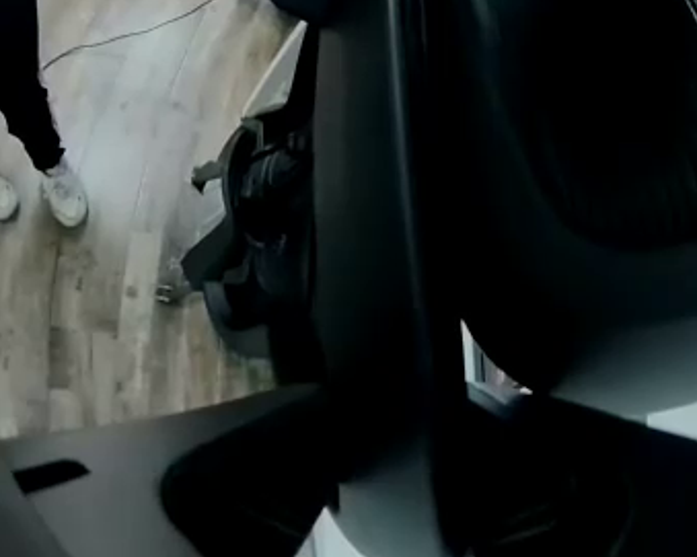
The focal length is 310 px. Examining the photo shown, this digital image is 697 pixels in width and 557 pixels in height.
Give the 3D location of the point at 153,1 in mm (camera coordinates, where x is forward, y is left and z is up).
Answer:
(823, 791, 1007)

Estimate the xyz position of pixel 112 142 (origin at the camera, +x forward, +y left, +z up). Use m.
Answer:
(0.812, 0.754, 0.394)

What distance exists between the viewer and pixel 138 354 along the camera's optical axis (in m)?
0.86

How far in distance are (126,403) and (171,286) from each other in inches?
14.77

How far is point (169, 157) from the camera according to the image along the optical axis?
920mm

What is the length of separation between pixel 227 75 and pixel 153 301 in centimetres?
85.5

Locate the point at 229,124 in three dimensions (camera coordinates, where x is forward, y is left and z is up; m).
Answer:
(1.034, 0.451, 0.550)

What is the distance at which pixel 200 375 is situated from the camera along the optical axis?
3.146 ft

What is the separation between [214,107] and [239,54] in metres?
0.28

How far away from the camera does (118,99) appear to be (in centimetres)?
80.9

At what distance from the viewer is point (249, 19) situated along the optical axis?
3.477 feet

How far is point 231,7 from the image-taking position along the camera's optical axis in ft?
3.30

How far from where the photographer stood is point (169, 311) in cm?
91.9

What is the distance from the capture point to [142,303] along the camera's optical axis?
875 mm

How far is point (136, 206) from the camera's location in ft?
2.85
